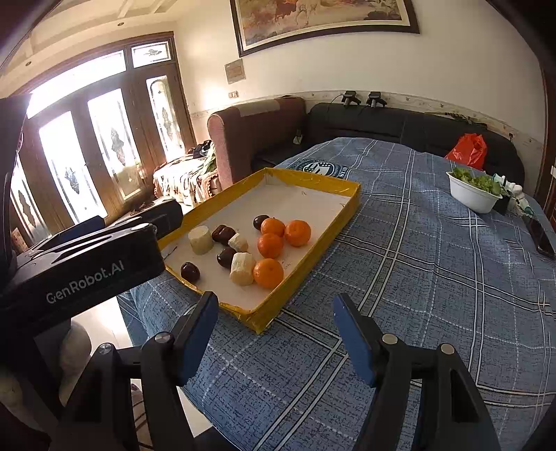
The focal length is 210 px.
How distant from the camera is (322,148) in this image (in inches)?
25.82

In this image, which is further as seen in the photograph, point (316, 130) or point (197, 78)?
point (197, 78)

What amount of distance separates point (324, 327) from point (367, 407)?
0.319 feet

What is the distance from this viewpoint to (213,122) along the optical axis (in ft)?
4.151

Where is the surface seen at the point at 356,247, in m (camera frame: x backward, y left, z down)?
(-0.293, -0.118, 0.012)

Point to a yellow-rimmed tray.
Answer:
(305, 256)

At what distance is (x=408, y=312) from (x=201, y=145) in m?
2.851

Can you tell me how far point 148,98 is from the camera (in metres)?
2.150

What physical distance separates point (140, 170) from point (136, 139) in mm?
465

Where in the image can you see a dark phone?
[541,236]

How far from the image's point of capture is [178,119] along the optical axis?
269.0 cm

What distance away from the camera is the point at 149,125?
235.1cm

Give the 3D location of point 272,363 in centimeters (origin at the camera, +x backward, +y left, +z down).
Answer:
(-17.8, 0.2, 11.6)

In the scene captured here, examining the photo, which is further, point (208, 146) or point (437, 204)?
point (208, 146)

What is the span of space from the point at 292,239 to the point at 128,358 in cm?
25.5

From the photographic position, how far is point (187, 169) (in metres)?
2.005

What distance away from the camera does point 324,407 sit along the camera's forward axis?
0.444ft

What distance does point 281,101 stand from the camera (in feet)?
5.013

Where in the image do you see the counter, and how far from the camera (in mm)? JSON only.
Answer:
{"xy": [399, 263], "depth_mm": 256}

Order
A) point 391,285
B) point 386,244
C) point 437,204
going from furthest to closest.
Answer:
point 437,204, point 386,244, point 391,285
